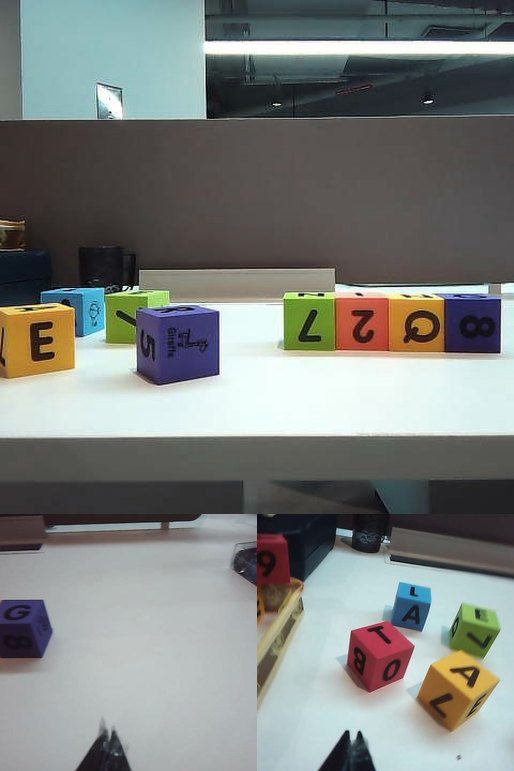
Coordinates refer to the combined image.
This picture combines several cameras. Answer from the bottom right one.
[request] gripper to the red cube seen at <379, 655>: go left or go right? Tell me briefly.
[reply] That's right.
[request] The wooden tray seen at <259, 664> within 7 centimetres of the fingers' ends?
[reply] no
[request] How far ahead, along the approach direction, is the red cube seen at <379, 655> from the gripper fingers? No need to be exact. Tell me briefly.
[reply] Around 14 centimetres to go.
